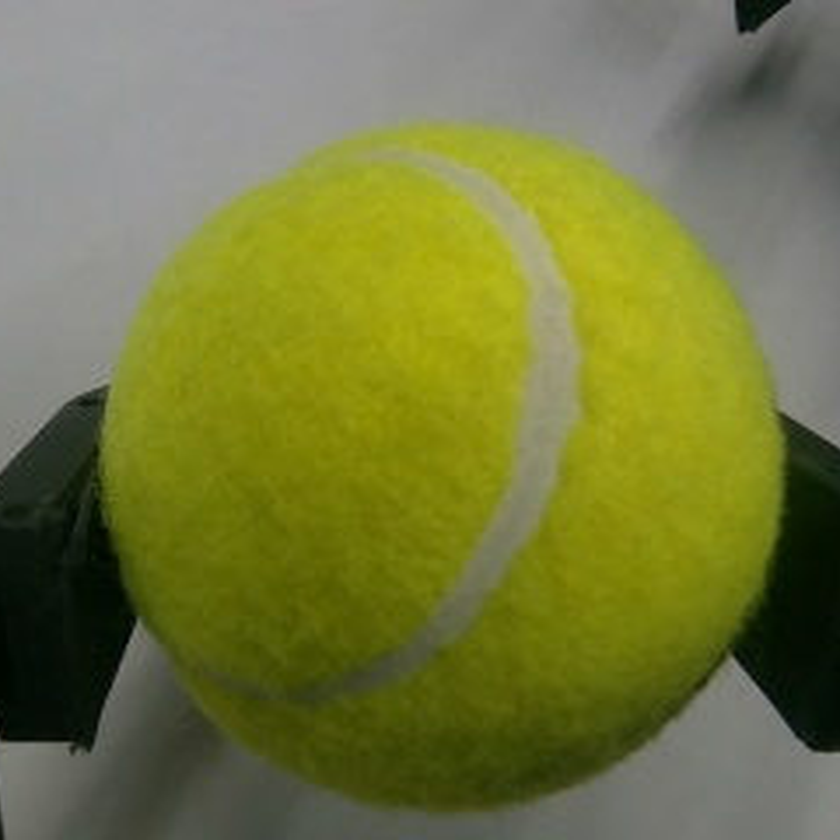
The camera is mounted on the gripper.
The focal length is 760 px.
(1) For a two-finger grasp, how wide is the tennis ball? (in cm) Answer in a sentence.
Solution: The true width of the tennis ball is 4.6 cm.
